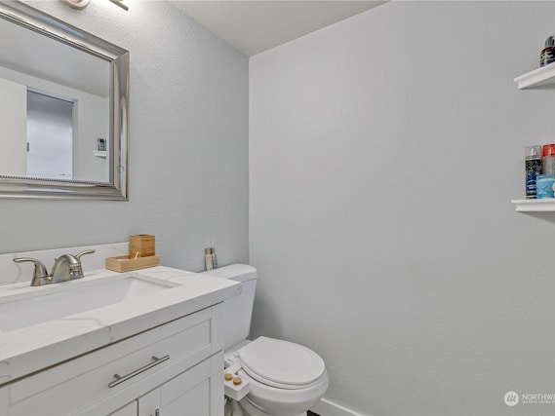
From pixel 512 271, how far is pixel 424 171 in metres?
0.56

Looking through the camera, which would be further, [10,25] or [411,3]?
[411,3]

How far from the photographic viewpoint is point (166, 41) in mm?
1464

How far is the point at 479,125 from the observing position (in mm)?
1313

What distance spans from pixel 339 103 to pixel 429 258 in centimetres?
98

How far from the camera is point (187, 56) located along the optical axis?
1587 mm

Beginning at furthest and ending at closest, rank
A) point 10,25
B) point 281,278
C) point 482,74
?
1. point 281,278
2. point 482,74
3. point 10,25

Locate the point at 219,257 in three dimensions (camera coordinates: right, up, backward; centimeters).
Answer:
(-37, -32, -179)

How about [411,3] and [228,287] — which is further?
[411,3]

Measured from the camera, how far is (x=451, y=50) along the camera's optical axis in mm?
1370

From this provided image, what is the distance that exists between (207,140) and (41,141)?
84 centimetres

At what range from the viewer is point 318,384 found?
50.3 inches

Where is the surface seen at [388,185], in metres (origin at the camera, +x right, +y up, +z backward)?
(0.59, 0.12, -1.54)

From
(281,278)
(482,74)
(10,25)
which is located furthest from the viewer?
(281,278)

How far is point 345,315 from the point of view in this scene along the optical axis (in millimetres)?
1650

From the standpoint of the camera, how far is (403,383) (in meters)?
1.48

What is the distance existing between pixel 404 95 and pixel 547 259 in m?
0.94

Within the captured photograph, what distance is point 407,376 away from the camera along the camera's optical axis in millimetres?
1474

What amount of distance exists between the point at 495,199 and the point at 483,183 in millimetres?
83

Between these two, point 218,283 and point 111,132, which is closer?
point 218,283

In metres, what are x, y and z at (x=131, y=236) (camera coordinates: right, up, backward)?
(-0.69, -0.13, -1.29)

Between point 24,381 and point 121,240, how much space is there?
797 mm

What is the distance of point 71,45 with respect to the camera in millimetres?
1112
